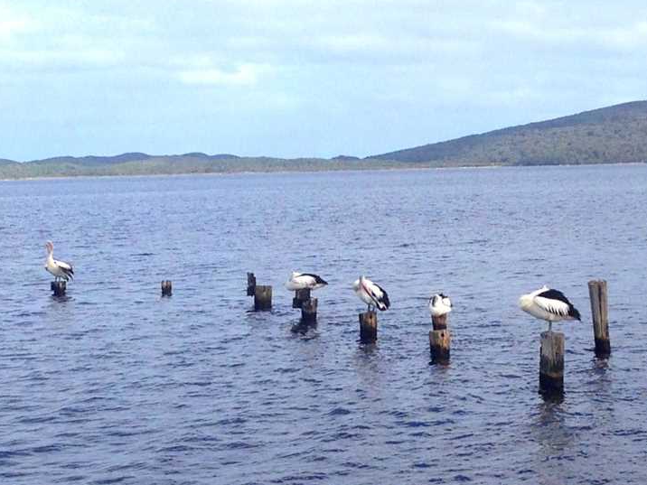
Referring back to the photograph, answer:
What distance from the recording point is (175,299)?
110 feet

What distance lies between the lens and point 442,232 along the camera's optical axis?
60.4m

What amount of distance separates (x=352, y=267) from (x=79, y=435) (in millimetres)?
25051

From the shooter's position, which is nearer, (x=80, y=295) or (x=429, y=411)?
(x=429, y=411)

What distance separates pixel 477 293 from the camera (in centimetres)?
3252

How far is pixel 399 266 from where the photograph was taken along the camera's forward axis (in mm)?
42040

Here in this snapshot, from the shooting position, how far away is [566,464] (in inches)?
618

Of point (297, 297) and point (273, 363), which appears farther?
point (297, 297)

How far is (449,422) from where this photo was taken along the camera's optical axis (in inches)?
704

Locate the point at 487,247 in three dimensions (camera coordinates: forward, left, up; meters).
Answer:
(48.59, -7.70, -0.26)

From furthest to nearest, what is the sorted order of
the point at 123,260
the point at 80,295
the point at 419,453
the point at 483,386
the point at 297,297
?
the point at 123,260 > the point at 80,295 > the point at 297,297 > the point at 483,386 > the point at 419,453

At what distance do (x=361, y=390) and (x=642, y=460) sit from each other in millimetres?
6122

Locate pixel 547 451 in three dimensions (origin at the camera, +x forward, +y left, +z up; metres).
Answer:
(16.27, -3.53, -3.29)

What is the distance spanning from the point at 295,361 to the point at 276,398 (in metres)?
3.36

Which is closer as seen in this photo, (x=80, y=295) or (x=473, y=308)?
(x=473, y=308)

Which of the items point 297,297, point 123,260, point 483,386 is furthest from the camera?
point 123,260

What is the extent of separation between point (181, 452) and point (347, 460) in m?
2.71

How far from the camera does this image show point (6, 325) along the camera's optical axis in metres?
29.4

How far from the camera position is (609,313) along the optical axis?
27.7 m

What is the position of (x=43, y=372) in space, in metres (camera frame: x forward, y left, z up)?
(22.63, 6.12, -2.85)

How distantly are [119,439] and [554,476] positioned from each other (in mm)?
7168

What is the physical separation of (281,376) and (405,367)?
265cm

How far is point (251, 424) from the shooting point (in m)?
18.0
